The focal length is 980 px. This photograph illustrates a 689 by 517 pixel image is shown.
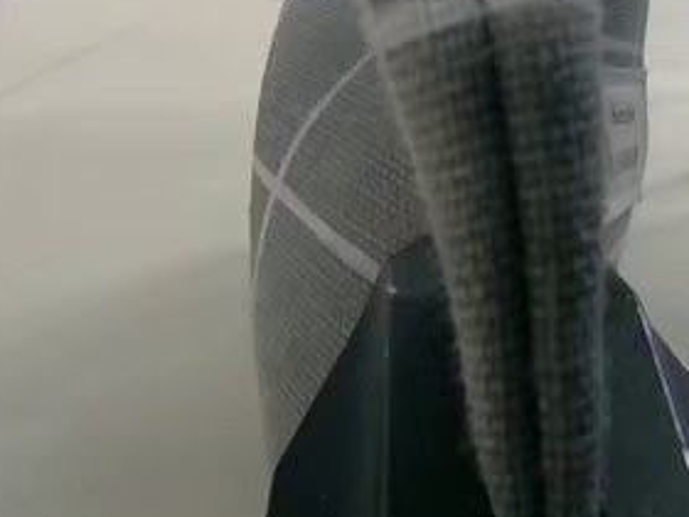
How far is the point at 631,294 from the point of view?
7.2 cm

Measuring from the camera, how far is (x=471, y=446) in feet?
0.209

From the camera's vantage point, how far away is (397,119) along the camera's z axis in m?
0.065

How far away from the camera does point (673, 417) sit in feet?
0.211

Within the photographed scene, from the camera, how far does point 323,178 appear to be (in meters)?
0.115

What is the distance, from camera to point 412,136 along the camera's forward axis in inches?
2.51

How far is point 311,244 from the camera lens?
0.383 feet
